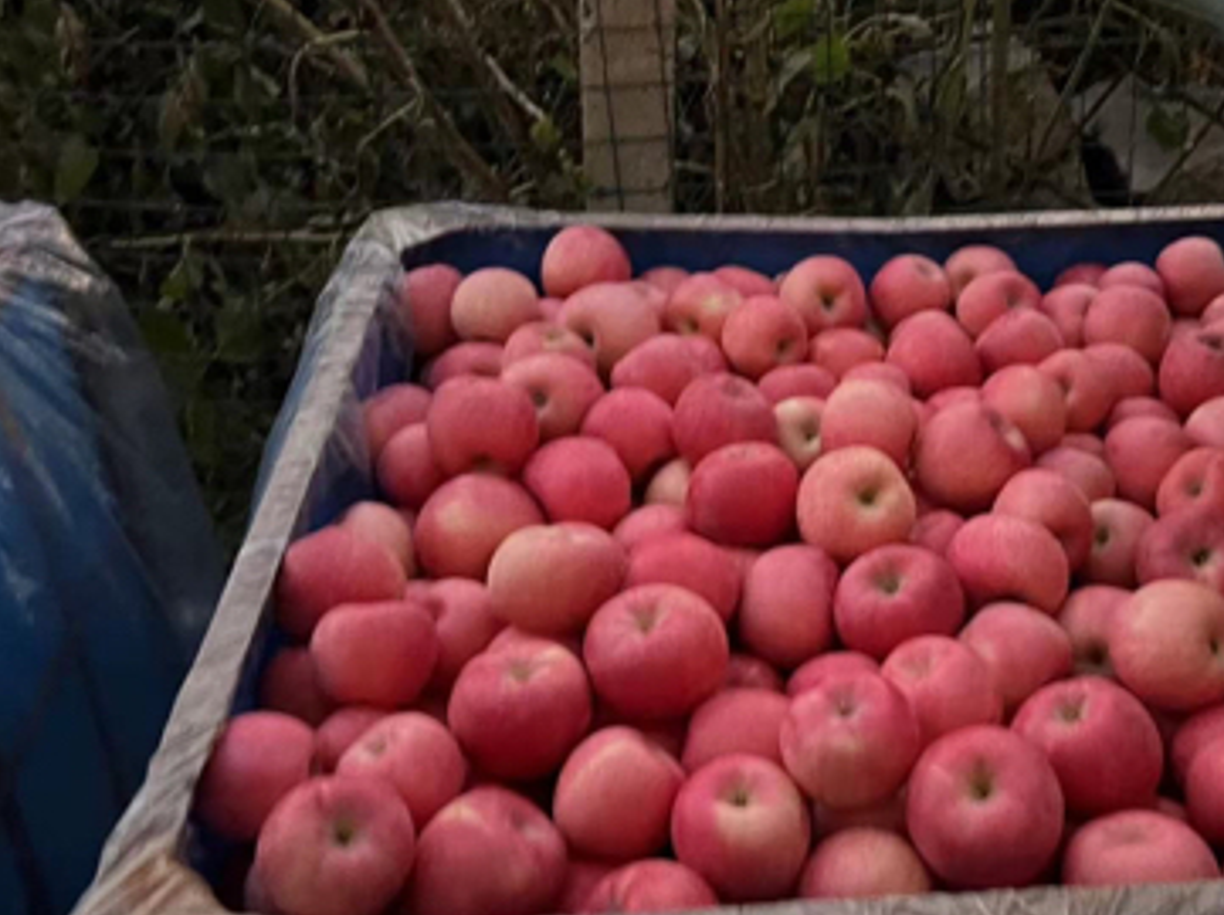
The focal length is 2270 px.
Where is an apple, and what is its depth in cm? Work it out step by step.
Pixel: (984, 808)
Opposite edges: (961, 733), (1008, 886)
Span in the image = √((1008 - 961)² + (886 - 733)²) = 160 px
Actual span ≈ 8.3 cm
Depth = focal length · actual span / span in the image = 2270 · 8.3 / 160 = 117.8 cm
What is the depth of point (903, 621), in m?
1.31
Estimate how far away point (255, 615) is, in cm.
128.0
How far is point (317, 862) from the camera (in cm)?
111.9
